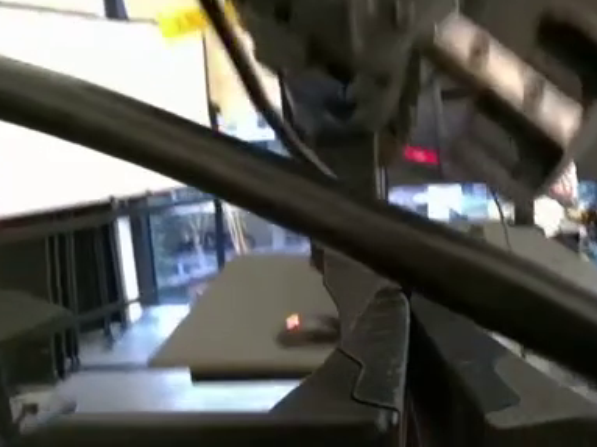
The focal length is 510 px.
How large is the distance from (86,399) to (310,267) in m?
1.72

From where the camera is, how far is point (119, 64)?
2601 millimetres

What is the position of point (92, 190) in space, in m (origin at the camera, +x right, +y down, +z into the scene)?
(-0.995, -0.161, 2.590)

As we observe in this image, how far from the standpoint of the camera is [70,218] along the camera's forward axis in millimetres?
2524

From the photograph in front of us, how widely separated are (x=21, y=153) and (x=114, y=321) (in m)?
1.17

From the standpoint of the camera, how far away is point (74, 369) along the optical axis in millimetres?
2688

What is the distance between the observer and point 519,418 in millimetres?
53

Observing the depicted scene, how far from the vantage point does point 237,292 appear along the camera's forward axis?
1.09m

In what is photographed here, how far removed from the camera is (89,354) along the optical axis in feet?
9.36

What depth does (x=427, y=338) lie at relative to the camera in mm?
79

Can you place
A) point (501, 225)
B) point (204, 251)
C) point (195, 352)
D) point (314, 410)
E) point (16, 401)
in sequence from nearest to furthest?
point (314, 410) → point (195, 352) → point (501, 225) → point (16, 401) → point (204, 251)

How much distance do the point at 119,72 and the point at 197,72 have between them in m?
0.47

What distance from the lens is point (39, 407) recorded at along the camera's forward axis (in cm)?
217.4

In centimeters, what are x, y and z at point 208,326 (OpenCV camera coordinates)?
(-15.8, 18.4, 92.8)

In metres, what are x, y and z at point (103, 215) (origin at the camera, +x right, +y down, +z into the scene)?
(-0.966, -0.040, 2.651)

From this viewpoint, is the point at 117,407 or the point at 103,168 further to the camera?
the point at 103,168

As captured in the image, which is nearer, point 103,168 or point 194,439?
point 194,439

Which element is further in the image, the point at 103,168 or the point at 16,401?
the point at 103,168

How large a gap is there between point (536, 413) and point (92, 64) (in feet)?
9.05

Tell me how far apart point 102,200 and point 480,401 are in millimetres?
2757

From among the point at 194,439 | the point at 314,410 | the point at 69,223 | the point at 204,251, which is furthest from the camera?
the point at 204,251

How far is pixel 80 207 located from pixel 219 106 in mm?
1048

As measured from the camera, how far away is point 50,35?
2.35 meters
